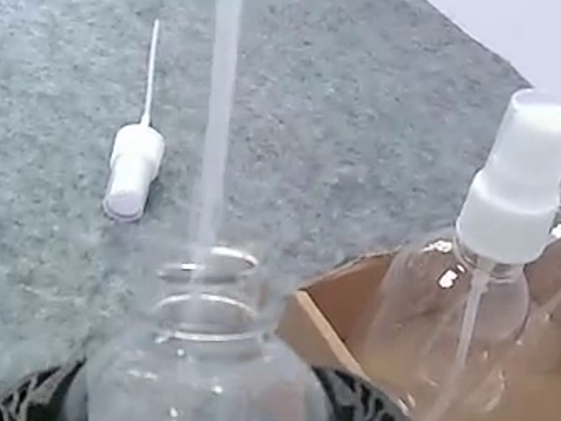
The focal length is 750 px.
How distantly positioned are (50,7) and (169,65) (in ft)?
0.251

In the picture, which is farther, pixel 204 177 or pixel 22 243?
pixel 204 177

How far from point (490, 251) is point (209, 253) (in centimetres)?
14.9

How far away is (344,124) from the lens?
42.1 centimetres

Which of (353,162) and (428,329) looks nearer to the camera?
(428,329)

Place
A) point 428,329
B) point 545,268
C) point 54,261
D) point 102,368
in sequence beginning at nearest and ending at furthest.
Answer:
1. point 102,368
2. point 428,329
3. point 545,268
4. point 54,261

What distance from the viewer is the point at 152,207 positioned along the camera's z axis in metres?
0.335

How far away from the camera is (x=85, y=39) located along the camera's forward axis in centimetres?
40.7

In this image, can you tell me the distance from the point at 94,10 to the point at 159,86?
0.072m

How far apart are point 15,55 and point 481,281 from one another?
0.895 feet

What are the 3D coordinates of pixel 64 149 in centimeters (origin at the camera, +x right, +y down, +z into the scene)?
(-10.0, -2.8, 34.4)

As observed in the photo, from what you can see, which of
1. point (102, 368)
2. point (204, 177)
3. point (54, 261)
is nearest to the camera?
point (102, 368)

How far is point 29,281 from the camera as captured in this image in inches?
11.33

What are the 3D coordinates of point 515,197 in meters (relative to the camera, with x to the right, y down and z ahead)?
(0.058, -0.003, 0.194)

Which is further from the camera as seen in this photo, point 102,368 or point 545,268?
point 545,268

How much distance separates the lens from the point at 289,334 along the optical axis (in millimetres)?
261

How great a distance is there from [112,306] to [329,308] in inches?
3.38

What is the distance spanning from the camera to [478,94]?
48.4 cm

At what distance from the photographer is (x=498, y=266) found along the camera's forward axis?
0.208 metres

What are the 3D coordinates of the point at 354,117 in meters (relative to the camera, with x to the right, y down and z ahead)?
(0.041, -0.052, 0.429)

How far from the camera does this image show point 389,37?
1.653 ft

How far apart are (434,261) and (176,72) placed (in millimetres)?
231

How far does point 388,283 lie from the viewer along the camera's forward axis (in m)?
0.249
